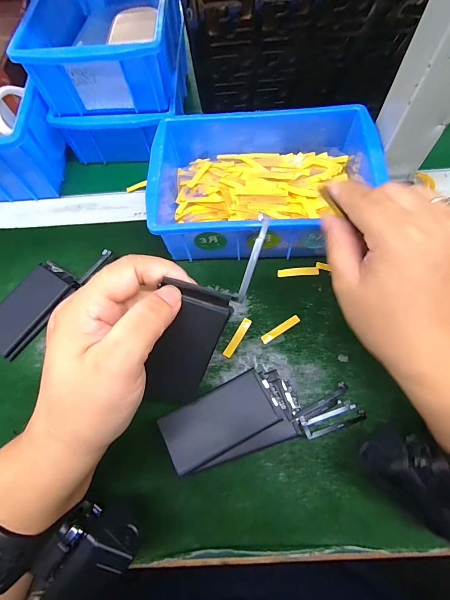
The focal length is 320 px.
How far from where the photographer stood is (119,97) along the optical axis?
1.004ft

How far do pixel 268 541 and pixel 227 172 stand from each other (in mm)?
316

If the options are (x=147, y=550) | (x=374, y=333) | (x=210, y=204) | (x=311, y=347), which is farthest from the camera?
(x=210, y=204)

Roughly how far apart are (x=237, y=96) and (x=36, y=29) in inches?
8.02

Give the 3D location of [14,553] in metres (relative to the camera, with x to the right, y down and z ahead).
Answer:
(-0.104, 0.125, 0.156)

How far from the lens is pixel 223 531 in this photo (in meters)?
0.22

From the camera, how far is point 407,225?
0.16m

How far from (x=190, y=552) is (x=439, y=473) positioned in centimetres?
16.8

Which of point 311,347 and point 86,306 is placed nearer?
point 86,306

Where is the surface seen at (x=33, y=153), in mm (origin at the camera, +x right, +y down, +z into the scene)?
(-189, -144, 311)

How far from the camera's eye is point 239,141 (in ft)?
1.08

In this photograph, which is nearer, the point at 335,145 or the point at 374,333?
the point at 374,333

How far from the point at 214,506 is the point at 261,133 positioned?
336mm

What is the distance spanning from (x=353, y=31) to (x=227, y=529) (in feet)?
1.36

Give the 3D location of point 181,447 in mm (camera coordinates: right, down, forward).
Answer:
(-32, 107, 230)

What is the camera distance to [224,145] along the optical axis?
33.1cm

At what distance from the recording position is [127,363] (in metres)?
0.14

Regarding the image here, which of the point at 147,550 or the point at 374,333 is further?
the point at 147,550

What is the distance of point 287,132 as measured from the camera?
31.9 centimetres

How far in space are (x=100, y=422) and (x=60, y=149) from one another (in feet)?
1.16

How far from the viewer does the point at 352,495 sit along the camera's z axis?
22.7cm

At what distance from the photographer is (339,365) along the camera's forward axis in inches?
10.48

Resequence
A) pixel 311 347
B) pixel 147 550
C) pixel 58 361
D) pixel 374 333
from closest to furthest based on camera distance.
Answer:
pixel 58 361, pixel 374 333, pixel 147 550, pixel 311 347
